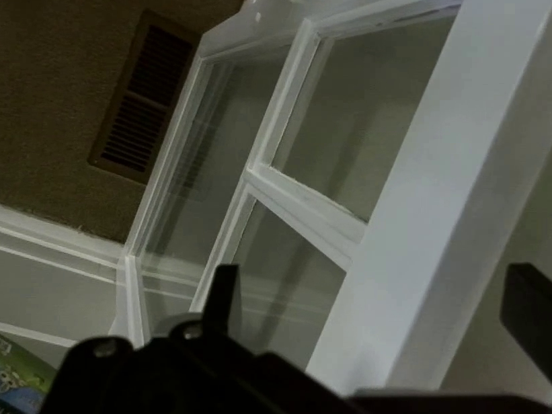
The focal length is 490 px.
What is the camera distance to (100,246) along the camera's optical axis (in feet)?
3.530

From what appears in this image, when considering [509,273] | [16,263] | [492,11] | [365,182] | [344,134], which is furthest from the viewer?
[16,263]

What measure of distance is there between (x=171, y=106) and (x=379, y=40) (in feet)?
2.787

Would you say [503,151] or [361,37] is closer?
[503,151]

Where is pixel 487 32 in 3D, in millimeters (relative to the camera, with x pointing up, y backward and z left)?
(65, -184, -79)

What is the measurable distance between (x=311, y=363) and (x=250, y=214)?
0.201 metres

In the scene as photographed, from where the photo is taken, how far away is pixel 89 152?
1.066 m

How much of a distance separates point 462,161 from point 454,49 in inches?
2.15

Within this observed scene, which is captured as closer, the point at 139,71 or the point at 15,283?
the point at 15,283

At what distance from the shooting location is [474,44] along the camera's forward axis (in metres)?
0.190

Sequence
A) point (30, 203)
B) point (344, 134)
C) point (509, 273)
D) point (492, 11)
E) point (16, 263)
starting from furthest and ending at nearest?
point (30, 203), point (16, 263), point (344, 134), point (492, 11), point (509, 273)

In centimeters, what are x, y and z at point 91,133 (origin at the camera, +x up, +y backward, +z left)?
(15.6, -105.7, 39.3)

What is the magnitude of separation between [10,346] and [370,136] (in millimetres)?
608

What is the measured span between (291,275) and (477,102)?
18.5 centimetres

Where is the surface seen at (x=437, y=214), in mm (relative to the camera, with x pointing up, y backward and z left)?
(-3, -180, -59)

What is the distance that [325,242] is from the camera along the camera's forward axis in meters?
0.268

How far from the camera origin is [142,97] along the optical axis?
1078 mm

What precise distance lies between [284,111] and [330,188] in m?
0.113

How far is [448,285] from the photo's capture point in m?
0.173

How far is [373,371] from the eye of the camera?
185 mm

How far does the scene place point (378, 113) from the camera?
0.971ft

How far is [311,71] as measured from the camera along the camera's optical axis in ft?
1.297
